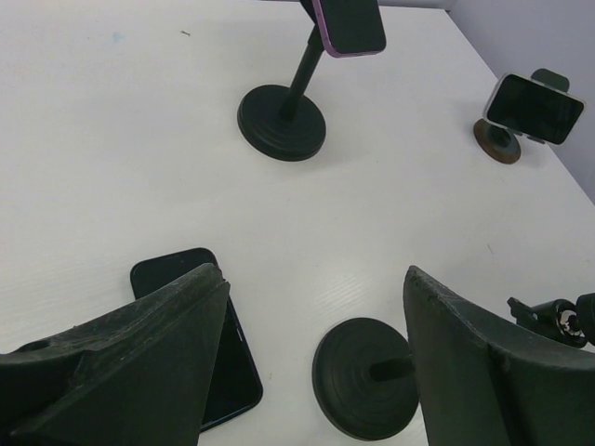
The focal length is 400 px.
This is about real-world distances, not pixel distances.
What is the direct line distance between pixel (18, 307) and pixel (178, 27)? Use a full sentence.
The 3D distance between pixel (18, 307) and pixel (178, 27) comes to 38.5 cm.
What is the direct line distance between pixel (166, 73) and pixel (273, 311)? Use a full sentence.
The 3D distance between pixel (166, 73) and pixel (273, 311) comes to 31.0 cm.
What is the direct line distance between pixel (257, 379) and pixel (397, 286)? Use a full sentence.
The 3D distance between pixel (257, 379) and pixel (397, 286) comes to 19.1 cm.
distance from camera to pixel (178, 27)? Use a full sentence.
The picture puts pixel (178, 27) at a depth of 53.3 cm.
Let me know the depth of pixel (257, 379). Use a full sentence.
From where the picture was taken, pixel (257, 379) is about 34.8 cm away.
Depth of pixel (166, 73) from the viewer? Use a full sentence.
The depth of pixel (166, 73) is 48.9 cm.
